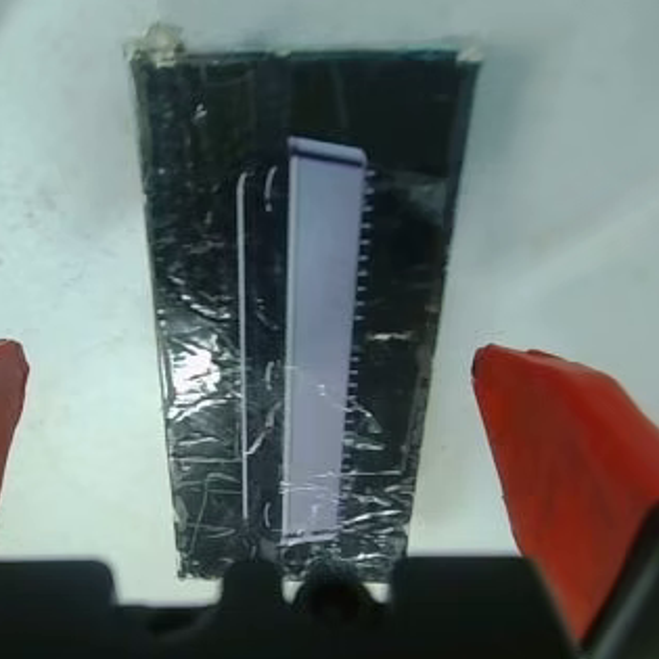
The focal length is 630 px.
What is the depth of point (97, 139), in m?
0.139
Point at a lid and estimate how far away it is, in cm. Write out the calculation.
Pixel: (302, 302)
Endpoints: (154, 301), (438, 317)
Size in the image = √((438 - 154)² + (317 - 301)²) = 284 px
Actual size ≈ 5.8 cm
Distance = focal length × actual size / size in the image = 630 × 5.8 / 284 = 12.9 cm
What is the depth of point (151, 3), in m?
0.125
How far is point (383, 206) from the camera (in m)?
0.116
